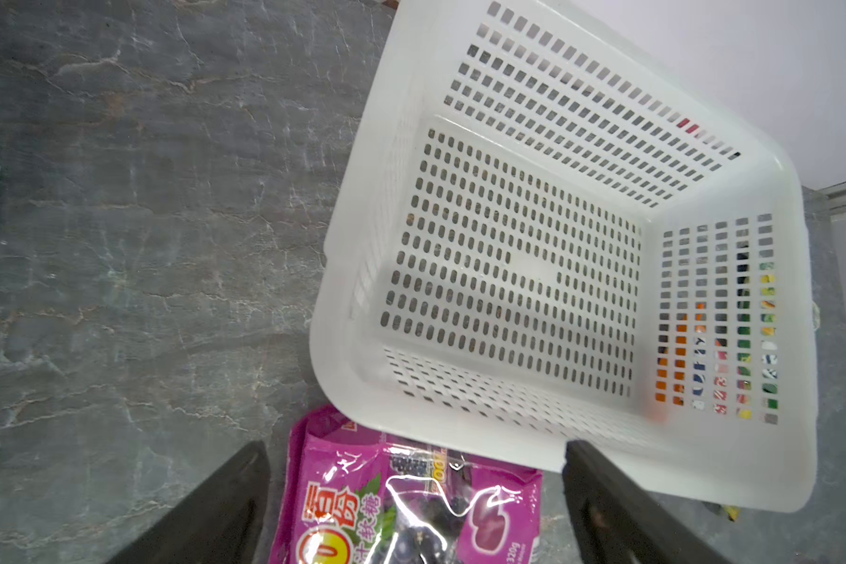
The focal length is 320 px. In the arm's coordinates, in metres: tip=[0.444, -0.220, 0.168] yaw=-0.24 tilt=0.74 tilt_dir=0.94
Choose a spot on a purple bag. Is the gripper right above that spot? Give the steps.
Purple bag: pixel (385, 498)
Where the gripper would land: (380, 426)
Gap right in the image ≈ 0.012 m
Gap up in the image ≈ -0.041 m
Image right, in the arm's axes = (cos(yaw), sin(yaw)) = (cos(-0.24), sin(-0.24)) = (0.971, -0.238)
Image up, in the arm's axes = (-sin(yaw), cos(yaw)) = (0.238, 0.971)
Move = gap right · image right + gap up · image up = 0.012 · (0.971, -0.238) + (-0.041) · (0.238, 0.971) = (0.002, -0.043) m
Goal = tip + move = (0.444, -0.220) + (0.002, -0.043) = (0.446, -0.263) m
Distance to move = √(0.002² + (-0.043)²) = 0.043 m
Lined up (within 0.02 m)? 0.043 ≥ 0.02, so no
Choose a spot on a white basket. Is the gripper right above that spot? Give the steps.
White basket: pixel (566, 214)
Where the gripper would land: (380, 426)
Gap right in the image ≈ 0.212 m
Gap up in the image ≈ 0.153 m
Image right, in the arm's axes = (cos(yaw), sin(yaw)) = (cos(-0.24), sin(-0.24)) = (0.971, -0.238)
Image up, in the arm's axes = (-sin(yaw), cos(yaw)) = (0.238, 0.971)
Move = gap right · image right + gap up · image up = 0.212 · (0.971, -0.238) + 0.153 · (0.238, 0.971) = (0.242, 0.098) m
Goal = tip + move = (0.444, -0.220) + (0.242, 0.098) = (0.686, -0.122) m
Distance to move = √(0.242² + 0.098²) = 0.261 m
Lined up (within 0.02 m)? 0.261 ≥ 0.02, so no
